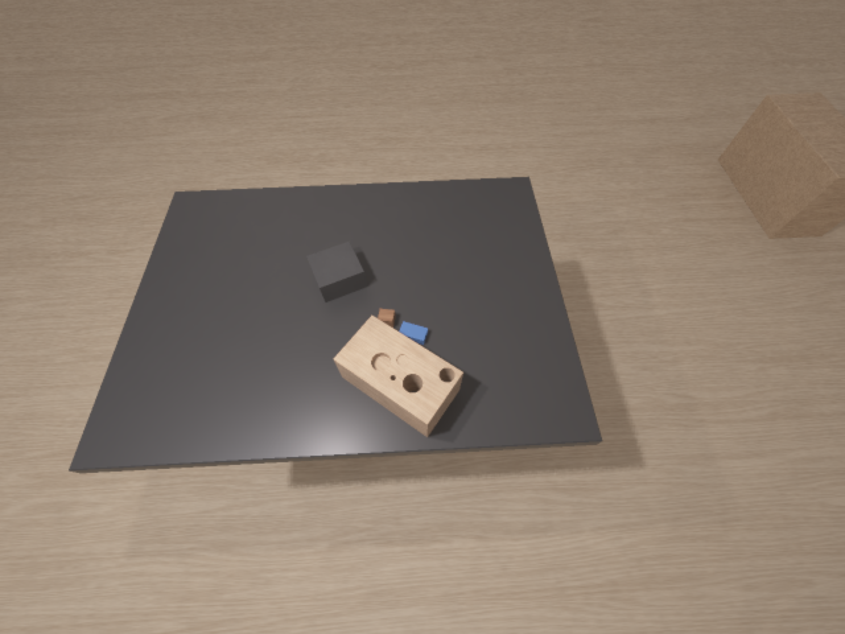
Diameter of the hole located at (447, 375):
1 in
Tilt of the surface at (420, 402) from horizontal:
0 deg
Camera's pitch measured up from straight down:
30 deg
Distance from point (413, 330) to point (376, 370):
5 in
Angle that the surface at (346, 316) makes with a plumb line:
90 deg
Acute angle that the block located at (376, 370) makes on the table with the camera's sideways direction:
35 deg
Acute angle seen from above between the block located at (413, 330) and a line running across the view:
18 deg
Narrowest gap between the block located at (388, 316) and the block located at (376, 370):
1 in
